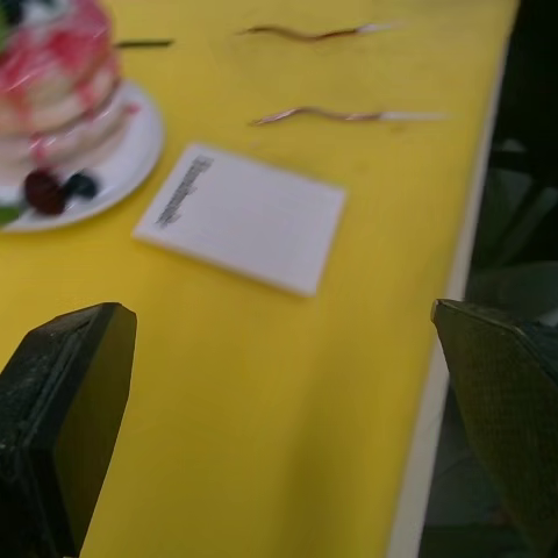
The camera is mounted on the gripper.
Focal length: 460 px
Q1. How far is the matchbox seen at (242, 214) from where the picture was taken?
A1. That's 22.2 cm.

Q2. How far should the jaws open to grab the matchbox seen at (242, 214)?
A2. It's about 8.7 cm across.

